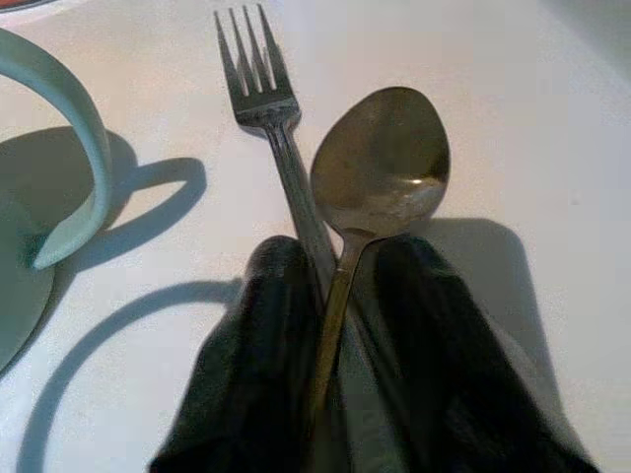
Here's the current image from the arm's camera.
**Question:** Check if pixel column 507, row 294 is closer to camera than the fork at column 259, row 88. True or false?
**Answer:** true

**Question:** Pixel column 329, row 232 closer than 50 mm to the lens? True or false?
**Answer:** false

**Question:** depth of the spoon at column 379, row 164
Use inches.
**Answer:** roughly 5 in

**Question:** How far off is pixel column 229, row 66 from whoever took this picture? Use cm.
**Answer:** roughly 18 cm

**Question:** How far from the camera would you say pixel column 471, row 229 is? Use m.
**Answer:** roughly 0.11 m

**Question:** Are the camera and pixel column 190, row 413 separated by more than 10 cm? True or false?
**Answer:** false

